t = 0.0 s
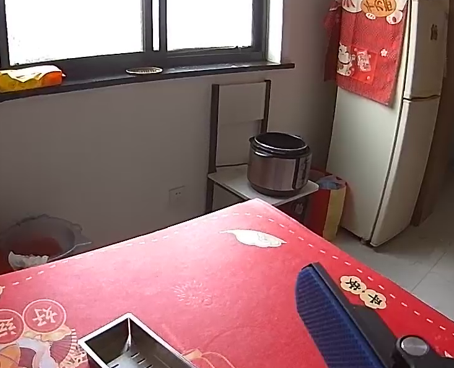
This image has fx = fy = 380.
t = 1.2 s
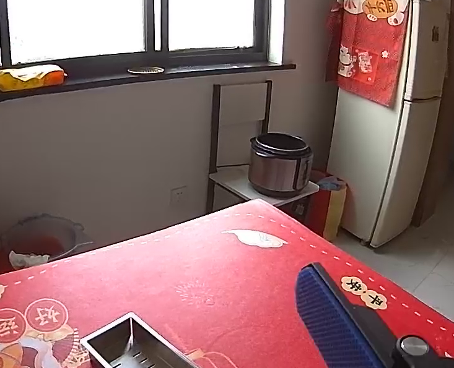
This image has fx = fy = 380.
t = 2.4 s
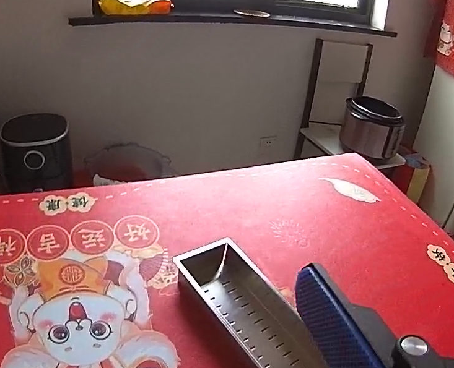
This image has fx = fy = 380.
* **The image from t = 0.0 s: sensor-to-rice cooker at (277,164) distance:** 1.6 m
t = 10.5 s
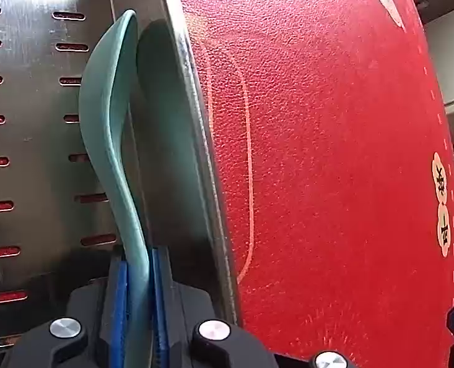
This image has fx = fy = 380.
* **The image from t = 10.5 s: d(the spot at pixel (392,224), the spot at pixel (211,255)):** 0.2 m
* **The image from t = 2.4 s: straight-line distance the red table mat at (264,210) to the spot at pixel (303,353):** 0.3 m
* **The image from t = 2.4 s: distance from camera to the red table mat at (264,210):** 0.7 m
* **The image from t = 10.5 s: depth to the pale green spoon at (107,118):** 0.1 m
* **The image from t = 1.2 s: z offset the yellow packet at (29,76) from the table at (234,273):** 0.4 m
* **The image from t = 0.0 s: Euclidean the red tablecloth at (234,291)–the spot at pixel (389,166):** 1.5 m
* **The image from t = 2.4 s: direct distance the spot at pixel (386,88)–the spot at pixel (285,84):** 0.7 m
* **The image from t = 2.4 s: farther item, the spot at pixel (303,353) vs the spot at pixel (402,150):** The spot at pixel (402,150)
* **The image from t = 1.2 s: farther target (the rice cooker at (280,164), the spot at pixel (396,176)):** The spot at pixel (396,176)
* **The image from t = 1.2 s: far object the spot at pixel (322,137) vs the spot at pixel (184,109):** The spot at pixel (322,137)
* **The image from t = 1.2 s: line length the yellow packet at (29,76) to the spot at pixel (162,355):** 1.0 m
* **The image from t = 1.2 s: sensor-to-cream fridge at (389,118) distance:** 1.8 m
